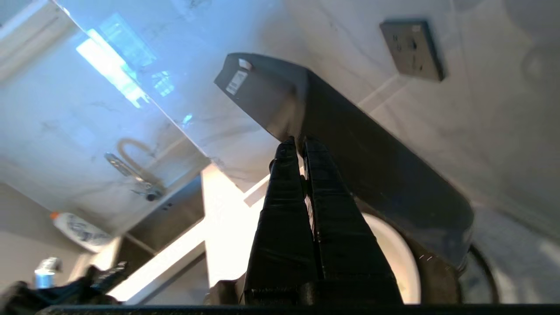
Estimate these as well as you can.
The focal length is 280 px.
Say whether the spot at pixel column 42, row 228 is located less than 1500 millimetres from the camera that shot this.
(a) Yes
(b) No

a

Say whether the spot at pixel column 152, row 157 is located less than 670 millimetres from the camera that shot this.
(a) No
(b) Yes

a

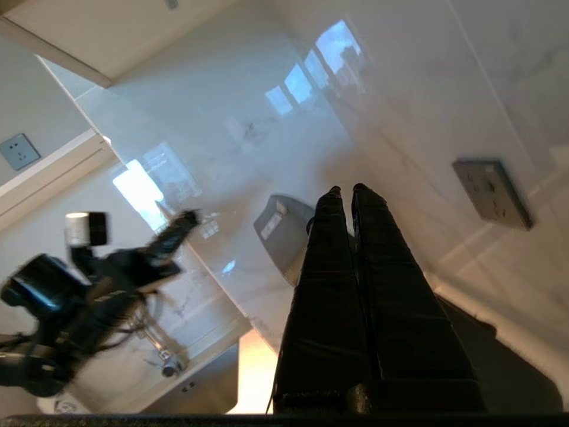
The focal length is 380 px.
Say whether the spot at pixel column 435, row 266 is located less than 1000 millimetres from the camera that shot this.
(a) Yes
(b) No

a

Say whether the spot at pixel column 296, row 166 is located less than 1200 millimetres from the camera that shot this.
(a) No
(b) Yes

b

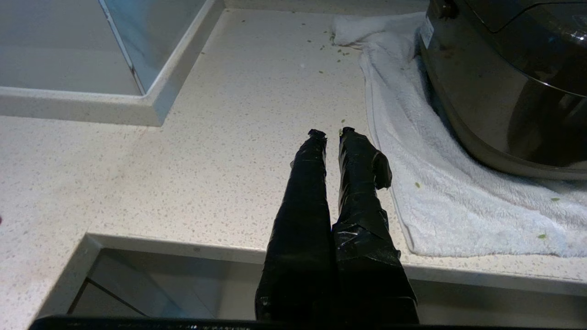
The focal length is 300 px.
Say whether the spot at pixel column 460, row 118 is located less than 300 millimetres from the camera that shot this.
(a) Yes
(b) No

b

Say whether the spot at pixel column 361, row 53 is located less than 410 millimetres from the camera that shot this.
(a) Yes
(b) No

b

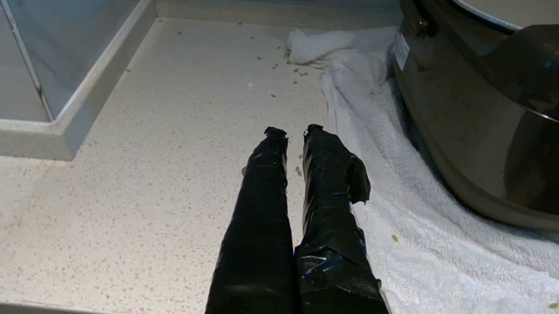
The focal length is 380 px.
Say whether the spot at pixel column 374, row 106 is located less than 400 millimetres from the camera that shot this.
(a) No
(b) Yes

a

Say whether the spot at pixel column 370, row 59 is located less than 400 millimetres from the camera that shot this.
(a) Yes
(b) No

b

